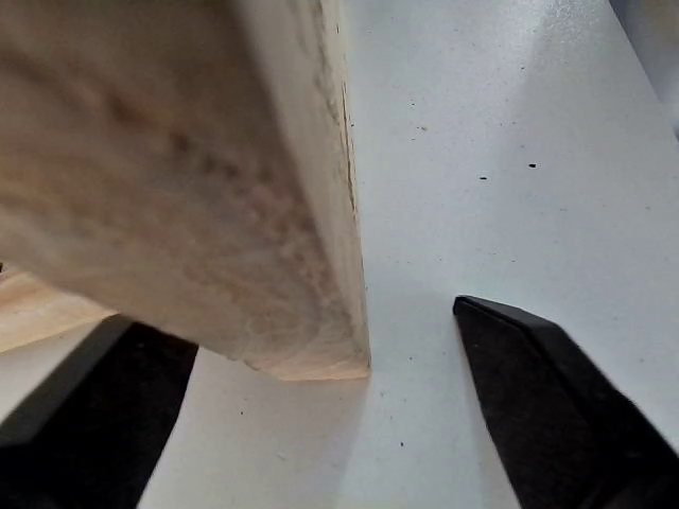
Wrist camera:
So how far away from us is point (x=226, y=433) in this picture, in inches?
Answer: About 3.9 inches.
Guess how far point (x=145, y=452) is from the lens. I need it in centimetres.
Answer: About 6.5 centimetres.
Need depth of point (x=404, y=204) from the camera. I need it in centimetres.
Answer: About 12.1 centimetres.
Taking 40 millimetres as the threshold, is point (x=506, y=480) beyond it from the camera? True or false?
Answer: True.
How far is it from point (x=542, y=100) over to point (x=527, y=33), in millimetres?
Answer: About 43 millimetres.
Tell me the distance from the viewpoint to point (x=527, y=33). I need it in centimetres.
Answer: About 14.5 centimetres.
